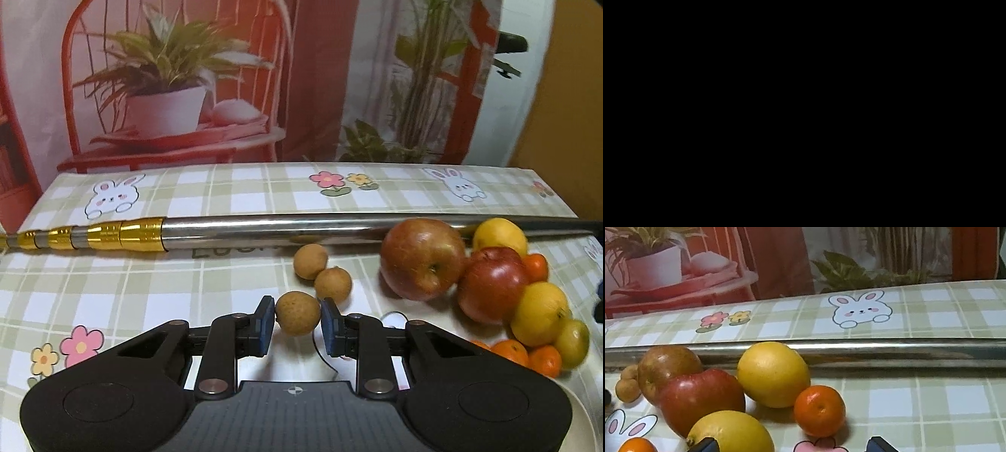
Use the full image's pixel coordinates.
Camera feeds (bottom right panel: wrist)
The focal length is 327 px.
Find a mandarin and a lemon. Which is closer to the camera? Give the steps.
Mandarin: at (819, 412), depth ≈ 23.4 cm
Lemon: at (734, 445), depth ≈ 19.9 cm
Compare the depths: 19.9 < 23.4
Answer: lemon
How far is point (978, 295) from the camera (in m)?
0.360
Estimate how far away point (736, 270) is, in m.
0.646
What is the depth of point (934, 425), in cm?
23.1
